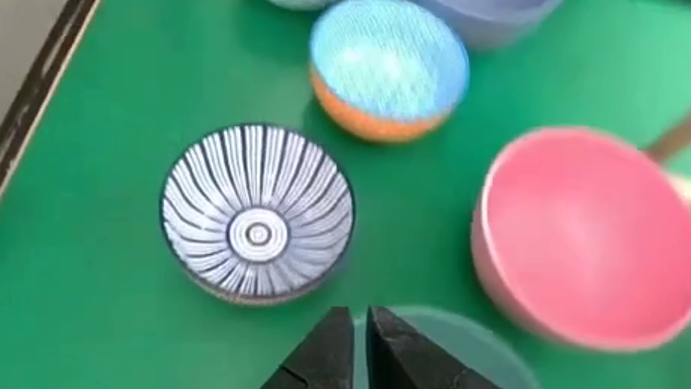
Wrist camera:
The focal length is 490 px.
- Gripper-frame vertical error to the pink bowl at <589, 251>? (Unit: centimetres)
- In the gripper's own frame, the vertical correction needed to align with the pink bowl at <589, 251> is 6.9 centimetres down.
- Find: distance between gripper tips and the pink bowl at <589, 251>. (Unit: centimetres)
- About 31.5 centimetres.
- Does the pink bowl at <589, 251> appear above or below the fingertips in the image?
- The pink bowl at <589, 251> appears above the fingertips in the image.
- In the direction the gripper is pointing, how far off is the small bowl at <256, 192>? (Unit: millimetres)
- That'd be 240 millimetres.
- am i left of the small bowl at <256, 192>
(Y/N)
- N
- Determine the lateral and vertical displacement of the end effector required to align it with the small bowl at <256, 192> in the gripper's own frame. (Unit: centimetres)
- The gripper should go 5.7 centimetres left and 2.5 centimetres down.
